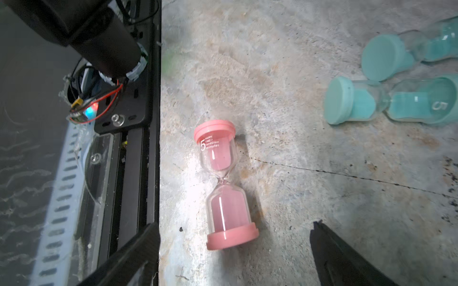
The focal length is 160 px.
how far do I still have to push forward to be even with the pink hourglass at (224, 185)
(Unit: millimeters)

52

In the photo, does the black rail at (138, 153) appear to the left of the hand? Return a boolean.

True

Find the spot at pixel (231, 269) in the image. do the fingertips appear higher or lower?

Higher

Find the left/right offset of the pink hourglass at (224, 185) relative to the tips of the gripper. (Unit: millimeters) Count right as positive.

-7

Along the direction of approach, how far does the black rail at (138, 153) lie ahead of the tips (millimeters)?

108

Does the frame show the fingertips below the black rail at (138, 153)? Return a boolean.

True

